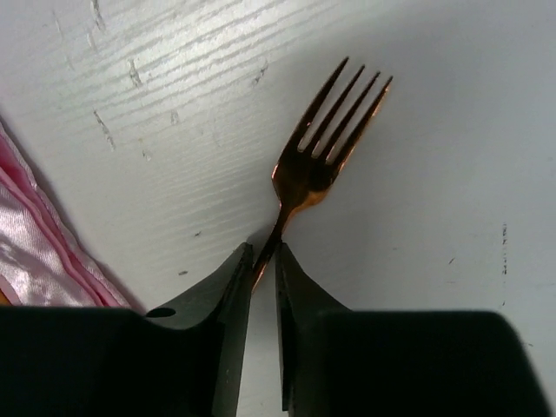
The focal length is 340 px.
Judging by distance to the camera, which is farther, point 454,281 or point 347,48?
point 454,281

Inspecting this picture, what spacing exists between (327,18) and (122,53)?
72mm

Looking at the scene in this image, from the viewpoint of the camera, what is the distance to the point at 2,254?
144 millimetres

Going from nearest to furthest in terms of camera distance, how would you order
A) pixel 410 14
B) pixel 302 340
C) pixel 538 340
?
pixel 302 340, pixel 410 14, pixel 538 340

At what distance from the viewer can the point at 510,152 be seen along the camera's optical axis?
0.129 metres

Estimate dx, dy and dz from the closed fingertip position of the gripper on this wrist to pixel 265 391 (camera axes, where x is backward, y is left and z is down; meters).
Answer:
(-0.034, 0.001, 0.080)

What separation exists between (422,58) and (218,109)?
7.4 cm

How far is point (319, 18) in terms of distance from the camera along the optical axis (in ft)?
0.370

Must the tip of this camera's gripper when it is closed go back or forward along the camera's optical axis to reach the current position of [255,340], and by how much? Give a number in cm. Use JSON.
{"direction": "forward", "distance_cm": 1.9}

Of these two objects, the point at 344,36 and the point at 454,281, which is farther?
the point at 454,281

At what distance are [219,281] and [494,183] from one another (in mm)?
114

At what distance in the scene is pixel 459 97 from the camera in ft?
0.399

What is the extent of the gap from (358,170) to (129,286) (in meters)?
0.115

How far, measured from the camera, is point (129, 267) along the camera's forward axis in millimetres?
153

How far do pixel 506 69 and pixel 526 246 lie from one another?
0.247ft

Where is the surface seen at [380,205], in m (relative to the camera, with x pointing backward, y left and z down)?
(-0.139, -0.042, -0.003)

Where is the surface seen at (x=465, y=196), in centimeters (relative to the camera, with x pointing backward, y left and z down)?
(-13.7, -7.6, -0.7)

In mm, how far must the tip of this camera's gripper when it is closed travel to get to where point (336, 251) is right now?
32

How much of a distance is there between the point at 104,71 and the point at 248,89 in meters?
0.052

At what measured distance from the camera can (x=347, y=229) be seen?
14.4 cm

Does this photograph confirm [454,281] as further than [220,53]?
Yes

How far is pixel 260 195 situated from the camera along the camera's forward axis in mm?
138

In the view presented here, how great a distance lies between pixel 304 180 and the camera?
0.132 metres

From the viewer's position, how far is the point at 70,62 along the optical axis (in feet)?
0.393

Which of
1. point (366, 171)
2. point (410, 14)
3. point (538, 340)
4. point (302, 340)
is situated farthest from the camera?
point (538, 340)

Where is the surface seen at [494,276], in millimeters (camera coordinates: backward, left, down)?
(-152, -97, 28)

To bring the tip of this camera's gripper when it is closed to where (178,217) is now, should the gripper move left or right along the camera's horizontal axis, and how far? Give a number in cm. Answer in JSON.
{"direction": "left", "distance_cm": 3.6}
